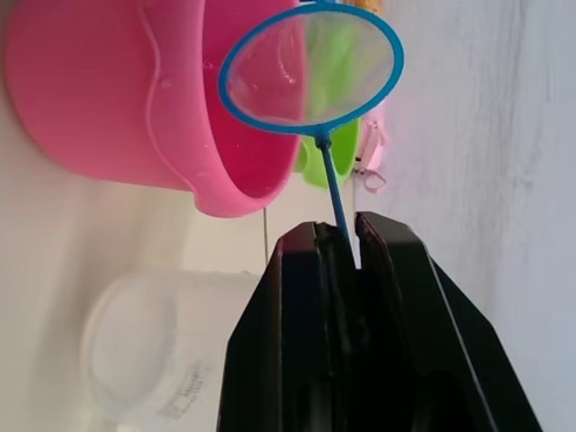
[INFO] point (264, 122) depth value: 163 mm
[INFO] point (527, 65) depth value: 682 mm
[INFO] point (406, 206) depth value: 787 mm
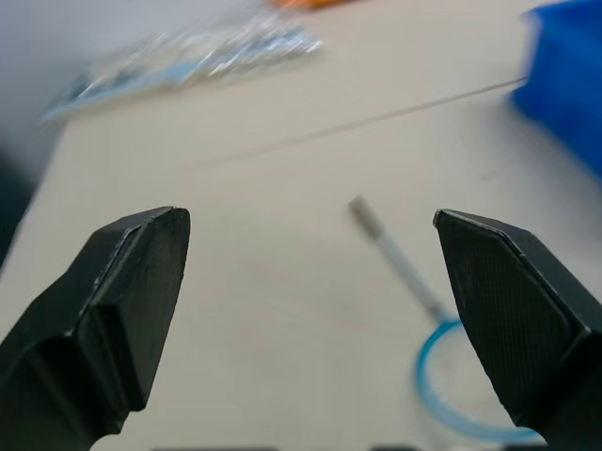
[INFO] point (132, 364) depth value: 63 mm
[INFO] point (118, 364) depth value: 62 mm
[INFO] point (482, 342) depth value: 79 mm
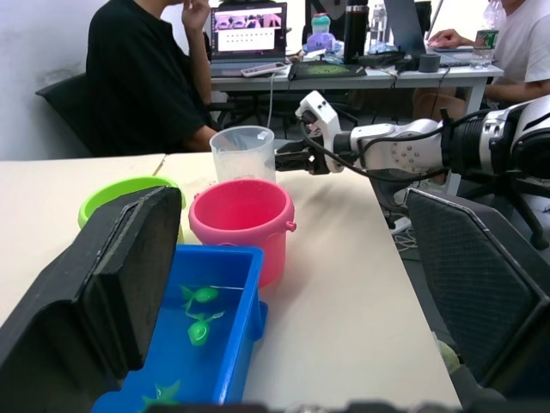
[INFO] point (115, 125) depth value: 909 mm
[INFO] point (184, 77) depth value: 937 mm
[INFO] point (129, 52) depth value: 833 mm
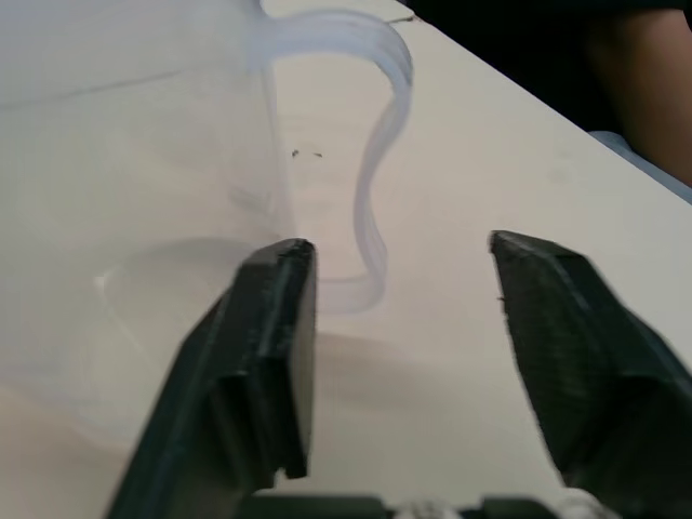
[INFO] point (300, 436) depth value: 68 mm
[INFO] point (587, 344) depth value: 62 mm
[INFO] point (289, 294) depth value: 69 mm
